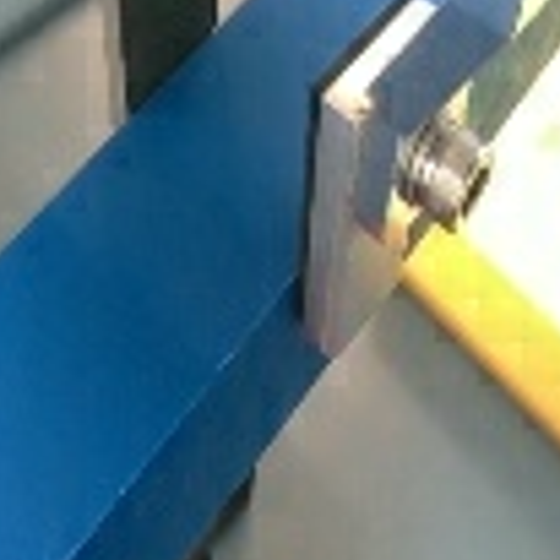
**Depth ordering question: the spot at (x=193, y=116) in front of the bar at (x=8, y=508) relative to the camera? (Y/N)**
N

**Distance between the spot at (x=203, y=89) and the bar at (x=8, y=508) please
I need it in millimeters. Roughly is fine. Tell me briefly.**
Looks like 65 millimetres.

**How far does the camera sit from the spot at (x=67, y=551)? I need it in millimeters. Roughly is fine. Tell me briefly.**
Roughly 104 millimetres from the viewpoint.

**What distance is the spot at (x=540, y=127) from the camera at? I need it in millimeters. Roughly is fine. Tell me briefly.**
Somewhere near 425 millimetres.

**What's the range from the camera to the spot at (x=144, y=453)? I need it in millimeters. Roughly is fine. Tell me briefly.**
About 112 millimetres from the camera.

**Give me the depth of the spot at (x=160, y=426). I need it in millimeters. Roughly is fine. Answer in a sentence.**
Its depth is about 114 millimetres.

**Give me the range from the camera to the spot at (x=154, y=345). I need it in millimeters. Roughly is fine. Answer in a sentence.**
The camera is 120 millimetres from the spot at (x=154, y=345).

